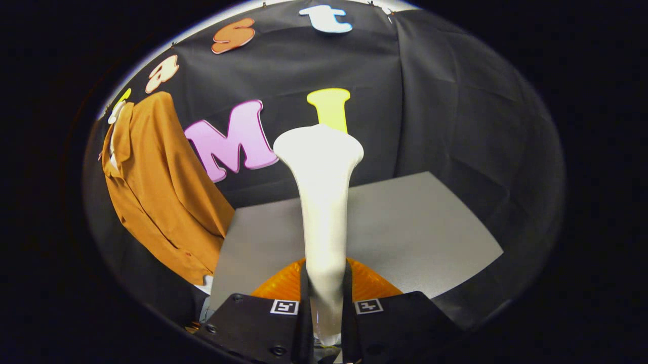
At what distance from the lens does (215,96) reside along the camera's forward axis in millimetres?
405

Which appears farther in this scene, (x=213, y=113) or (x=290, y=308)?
(x=213, y=113)

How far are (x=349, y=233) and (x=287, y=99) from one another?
54.2cm

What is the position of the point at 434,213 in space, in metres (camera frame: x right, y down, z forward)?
(0.216, 0.058, 0.284)

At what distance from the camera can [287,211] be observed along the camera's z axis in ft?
1.170

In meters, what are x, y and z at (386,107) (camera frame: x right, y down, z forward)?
(0.246, -0.397, 0.594)

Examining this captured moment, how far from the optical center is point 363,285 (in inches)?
3.54

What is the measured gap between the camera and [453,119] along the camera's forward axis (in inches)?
17.96

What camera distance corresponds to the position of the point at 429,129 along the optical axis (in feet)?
1.897

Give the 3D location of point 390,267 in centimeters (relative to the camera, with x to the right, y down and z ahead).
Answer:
(9.5, 13.8, 21.3)

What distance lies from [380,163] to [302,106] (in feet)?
1.517

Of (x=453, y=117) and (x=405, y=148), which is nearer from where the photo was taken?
(x=453, y=117)

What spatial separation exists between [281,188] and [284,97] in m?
0.436

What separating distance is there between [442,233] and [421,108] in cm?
60.0

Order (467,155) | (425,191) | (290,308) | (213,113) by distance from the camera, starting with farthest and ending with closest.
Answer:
(467,155) > (213,113) > (425,191) > (290,308)

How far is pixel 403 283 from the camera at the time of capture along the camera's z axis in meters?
0.184

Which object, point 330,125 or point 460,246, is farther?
point 330,125

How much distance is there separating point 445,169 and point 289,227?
28.12 inches

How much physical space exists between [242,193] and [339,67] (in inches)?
28.74

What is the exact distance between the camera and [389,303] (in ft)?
0.204

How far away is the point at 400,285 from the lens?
0.183 meters

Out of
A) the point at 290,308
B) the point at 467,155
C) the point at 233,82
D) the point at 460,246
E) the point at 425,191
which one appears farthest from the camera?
the point at 467,155

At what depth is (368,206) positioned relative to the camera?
1.091 ft
